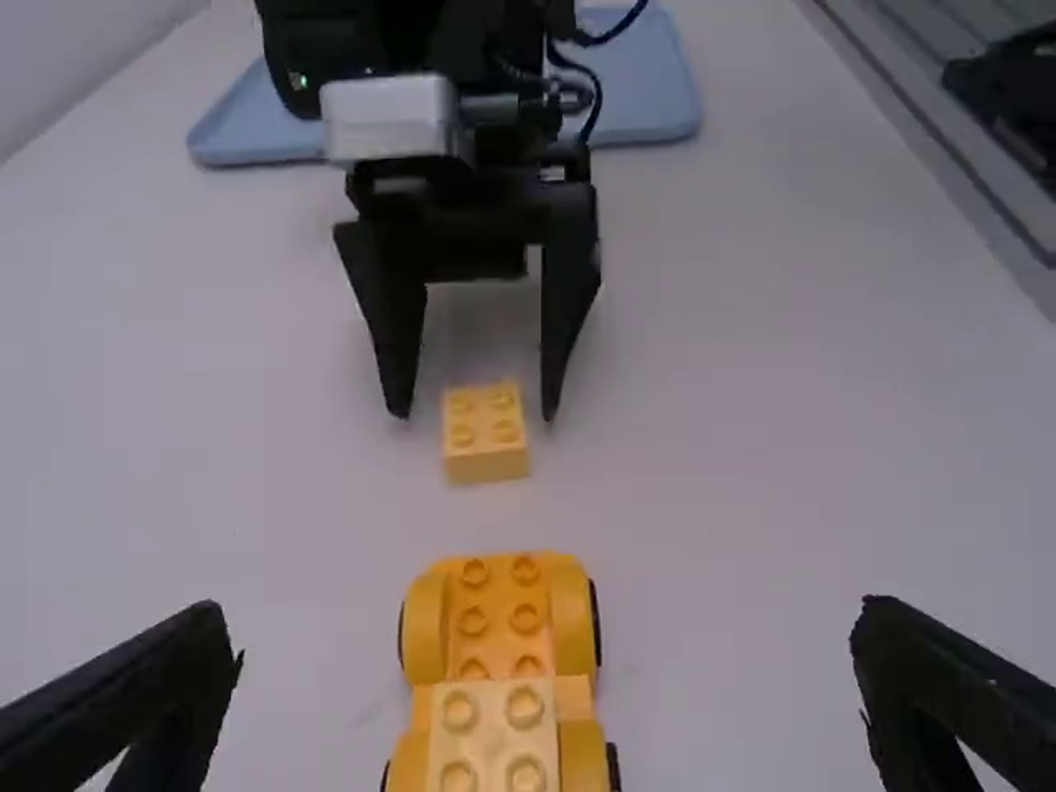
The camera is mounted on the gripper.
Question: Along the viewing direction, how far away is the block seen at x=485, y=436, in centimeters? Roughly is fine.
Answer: 25 centimeters

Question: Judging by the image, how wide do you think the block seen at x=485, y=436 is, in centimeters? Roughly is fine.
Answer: 3 centimeters

